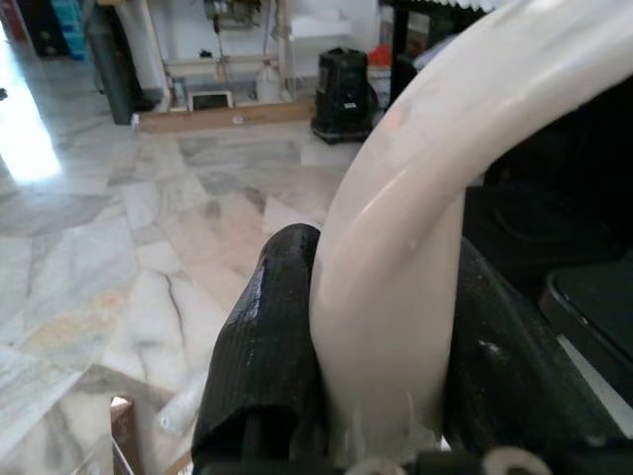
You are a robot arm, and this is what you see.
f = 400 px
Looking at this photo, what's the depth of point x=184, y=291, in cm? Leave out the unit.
109.8
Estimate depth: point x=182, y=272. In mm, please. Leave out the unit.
1162
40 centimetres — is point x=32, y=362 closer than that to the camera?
No
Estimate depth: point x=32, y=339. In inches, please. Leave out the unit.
38.2
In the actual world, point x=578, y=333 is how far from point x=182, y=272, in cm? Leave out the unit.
97.0
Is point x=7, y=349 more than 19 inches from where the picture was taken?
Yes
